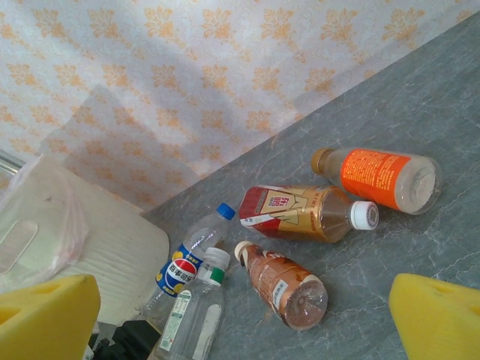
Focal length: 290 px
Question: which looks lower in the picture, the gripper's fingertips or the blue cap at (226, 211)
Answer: The gripper's fingertips.

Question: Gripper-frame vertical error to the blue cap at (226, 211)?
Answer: 19 cm down.

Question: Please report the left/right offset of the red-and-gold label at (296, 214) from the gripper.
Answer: 6 cm to the right.

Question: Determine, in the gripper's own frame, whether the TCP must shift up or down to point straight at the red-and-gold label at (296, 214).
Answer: Down.

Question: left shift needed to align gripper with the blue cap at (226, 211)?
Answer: Yep.

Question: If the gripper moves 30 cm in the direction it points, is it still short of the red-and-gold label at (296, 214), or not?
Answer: Nope.

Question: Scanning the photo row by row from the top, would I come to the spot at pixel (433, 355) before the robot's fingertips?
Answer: Nope.

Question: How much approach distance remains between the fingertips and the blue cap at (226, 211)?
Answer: 35 cm.

